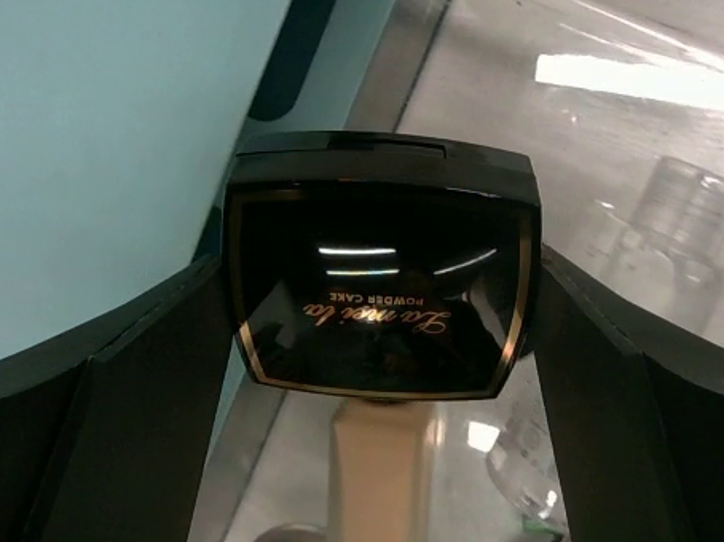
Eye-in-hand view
Prompt: For the black compact located at (x=375, y=290), is its width over 50 mm? (Y/N)
Response: Y.

